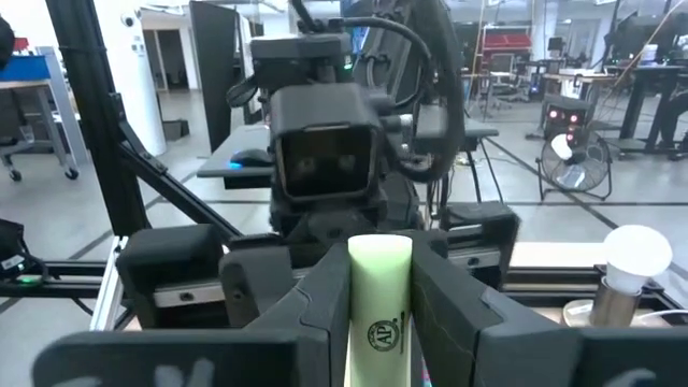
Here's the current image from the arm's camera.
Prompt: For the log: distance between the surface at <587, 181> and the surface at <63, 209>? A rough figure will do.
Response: approx. 14 feet

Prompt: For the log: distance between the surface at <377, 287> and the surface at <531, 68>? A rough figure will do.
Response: approx. 16 feet

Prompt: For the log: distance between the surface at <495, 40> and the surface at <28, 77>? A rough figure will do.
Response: approx. 16 feet

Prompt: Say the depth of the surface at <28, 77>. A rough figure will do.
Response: approx. 10 feet

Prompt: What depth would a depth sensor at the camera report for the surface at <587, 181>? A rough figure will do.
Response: approx. 10 feet

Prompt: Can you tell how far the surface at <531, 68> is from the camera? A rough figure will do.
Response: approx. 14 feet

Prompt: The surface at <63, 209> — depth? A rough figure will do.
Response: approx. 8 feet

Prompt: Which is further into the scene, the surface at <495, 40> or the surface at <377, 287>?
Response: the surface at <495, 40>

